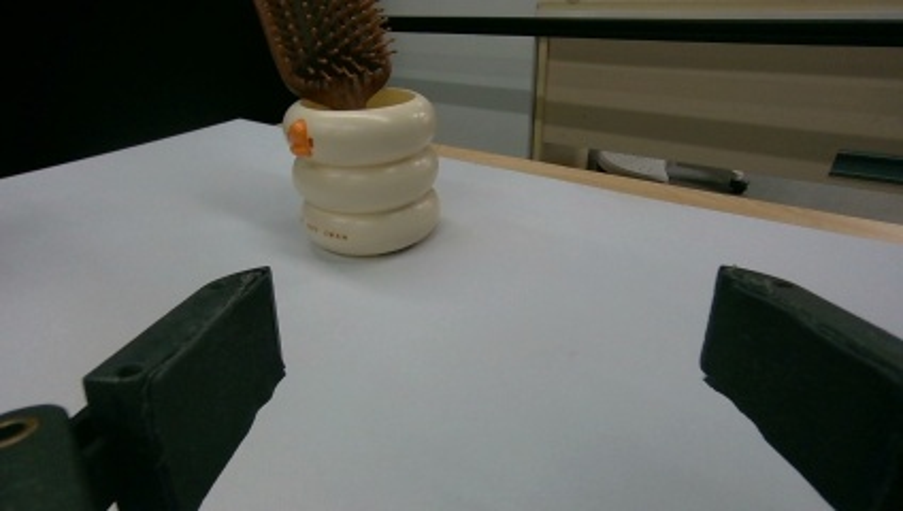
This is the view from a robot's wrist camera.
Prompt: need width of the cream holder
Answer in cm.
Response: 9.8cm

Prompt: What's the distance to the brown wooden hairbrush from the camera position? Answer in cm.
Response: 30.4cm

Prompt: How far does the cream holder lie from the point of view of this shot? Answer in cm.
Response: 29.3cm

